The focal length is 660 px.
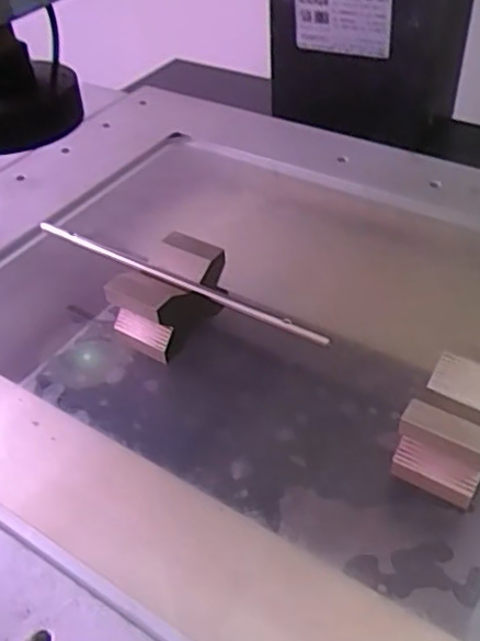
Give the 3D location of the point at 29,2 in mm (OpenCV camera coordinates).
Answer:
(-73, -110, 233)

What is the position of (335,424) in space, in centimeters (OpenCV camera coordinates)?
(4.8, 5.2, 33.0)

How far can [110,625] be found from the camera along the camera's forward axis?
259 millimetres

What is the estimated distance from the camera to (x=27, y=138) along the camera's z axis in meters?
0.316

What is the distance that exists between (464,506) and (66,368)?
214 mm

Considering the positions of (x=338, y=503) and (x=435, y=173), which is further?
(x=435, y=173)

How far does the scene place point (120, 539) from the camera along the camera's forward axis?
311mm

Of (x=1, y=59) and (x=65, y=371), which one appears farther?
(x=65, y=371)

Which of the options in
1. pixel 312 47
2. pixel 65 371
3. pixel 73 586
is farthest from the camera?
pixel 312 47

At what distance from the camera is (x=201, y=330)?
1.224 ft

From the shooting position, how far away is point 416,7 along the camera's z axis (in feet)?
1.884

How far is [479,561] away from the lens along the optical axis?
0.273 metres

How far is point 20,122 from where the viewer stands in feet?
1.024

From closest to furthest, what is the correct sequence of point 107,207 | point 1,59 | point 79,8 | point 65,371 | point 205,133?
point 1,59 → point 65,371 → point 107,207 → point 205,133 → point 79,8

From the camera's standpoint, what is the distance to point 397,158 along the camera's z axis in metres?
0.508

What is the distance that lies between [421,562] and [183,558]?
0.109 m

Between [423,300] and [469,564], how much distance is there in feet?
0.569

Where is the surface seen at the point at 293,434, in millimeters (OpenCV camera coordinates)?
(26, 56, 326)

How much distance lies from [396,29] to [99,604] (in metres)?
0.536

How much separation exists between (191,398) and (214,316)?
57 mm

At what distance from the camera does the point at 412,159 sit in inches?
19.89

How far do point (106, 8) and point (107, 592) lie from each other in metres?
0.687

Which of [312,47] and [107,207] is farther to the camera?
[312,47]
